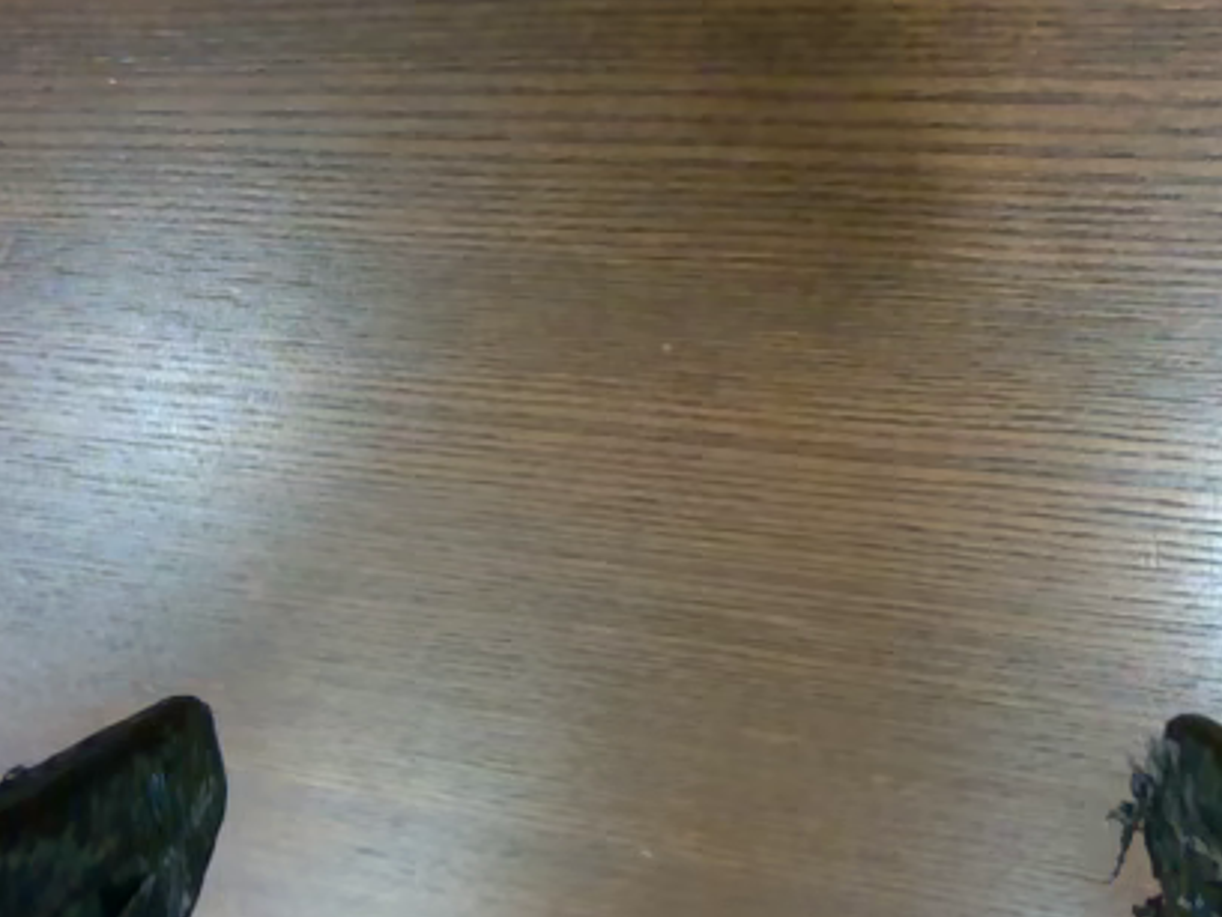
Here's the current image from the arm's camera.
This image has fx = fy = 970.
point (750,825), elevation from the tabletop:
0 millimeters.
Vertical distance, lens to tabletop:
128 millimeters.
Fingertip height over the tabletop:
64 millimeters.
